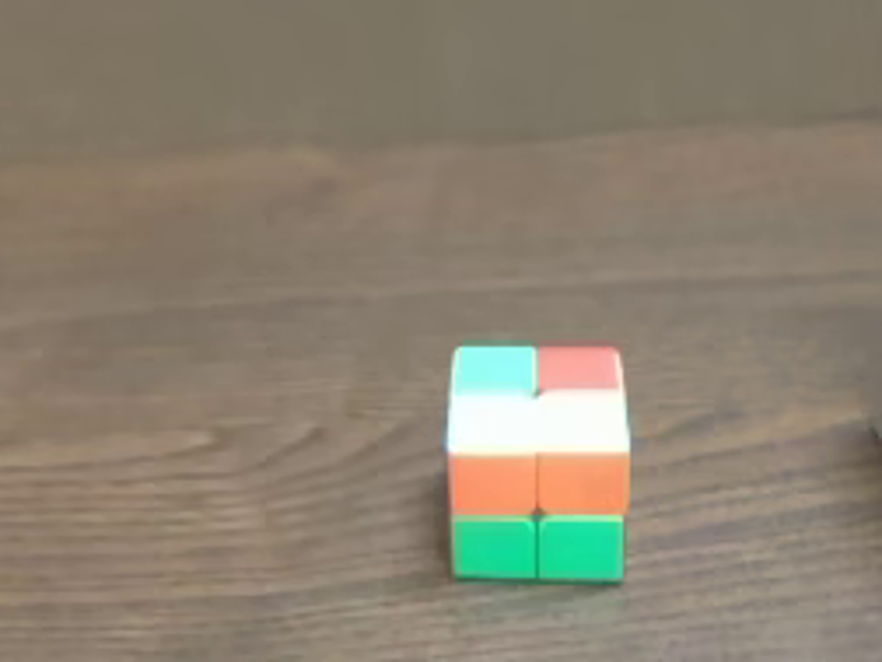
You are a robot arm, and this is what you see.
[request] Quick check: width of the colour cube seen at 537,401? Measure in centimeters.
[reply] 4.8 cm
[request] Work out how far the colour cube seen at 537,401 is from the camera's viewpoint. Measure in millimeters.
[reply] 320 mm
